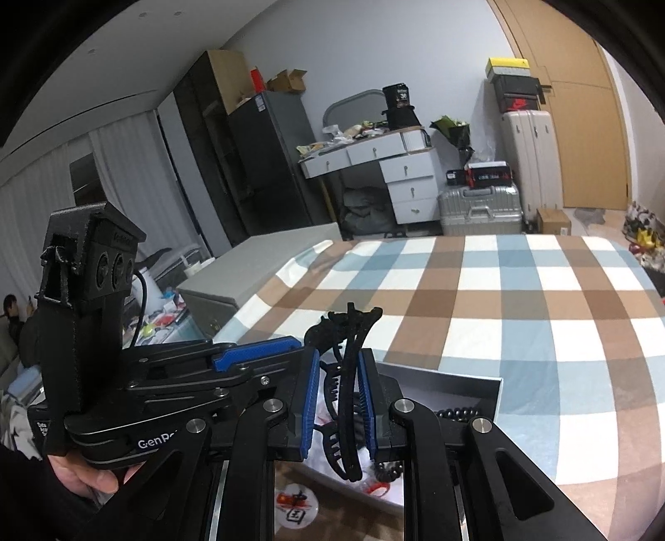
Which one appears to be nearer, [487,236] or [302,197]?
[487,236]

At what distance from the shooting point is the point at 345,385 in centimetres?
11.3

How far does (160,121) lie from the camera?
211.1cm

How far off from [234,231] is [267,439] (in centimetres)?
292.7

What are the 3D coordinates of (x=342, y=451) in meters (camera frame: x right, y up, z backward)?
(0.002, -0.071, -0.096)

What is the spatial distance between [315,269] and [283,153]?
5.289 feet

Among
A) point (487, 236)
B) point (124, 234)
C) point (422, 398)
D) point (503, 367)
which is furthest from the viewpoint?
point (487, 236)

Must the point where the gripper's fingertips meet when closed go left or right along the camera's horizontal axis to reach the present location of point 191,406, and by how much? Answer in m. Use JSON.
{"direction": "left", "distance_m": 0.064}

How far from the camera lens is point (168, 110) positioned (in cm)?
198.5

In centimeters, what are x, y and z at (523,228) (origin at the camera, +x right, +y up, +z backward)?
(109.4, 36.1, -120.8)

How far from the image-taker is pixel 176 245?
2888 mm

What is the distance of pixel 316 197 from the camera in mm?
2021

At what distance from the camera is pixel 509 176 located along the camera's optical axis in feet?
3.29

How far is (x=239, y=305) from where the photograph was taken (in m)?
0.45

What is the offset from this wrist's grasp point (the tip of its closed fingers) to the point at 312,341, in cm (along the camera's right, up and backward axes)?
(-1.6, 0.6, -1.6)

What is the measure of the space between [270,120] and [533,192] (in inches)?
74.18

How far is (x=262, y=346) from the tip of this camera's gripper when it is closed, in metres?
0.06

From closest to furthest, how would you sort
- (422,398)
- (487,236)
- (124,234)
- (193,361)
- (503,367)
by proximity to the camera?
(124,234)
(193,361)
(422,398)
(503,367)
(487,236)

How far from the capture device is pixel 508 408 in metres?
0.17

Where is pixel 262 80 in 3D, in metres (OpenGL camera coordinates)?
(-0.716, 1.957, -1.736)

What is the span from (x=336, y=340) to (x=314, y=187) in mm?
2050

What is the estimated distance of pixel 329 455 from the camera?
0.323 ft

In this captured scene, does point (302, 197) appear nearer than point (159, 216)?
Yes

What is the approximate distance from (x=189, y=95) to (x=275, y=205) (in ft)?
5.82

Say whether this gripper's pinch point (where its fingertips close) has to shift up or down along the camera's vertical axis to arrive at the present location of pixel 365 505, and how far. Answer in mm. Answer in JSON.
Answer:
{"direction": "down", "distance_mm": 124}

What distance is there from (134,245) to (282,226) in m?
2.17

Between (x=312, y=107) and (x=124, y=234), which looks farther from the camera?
(x=312, y=107)
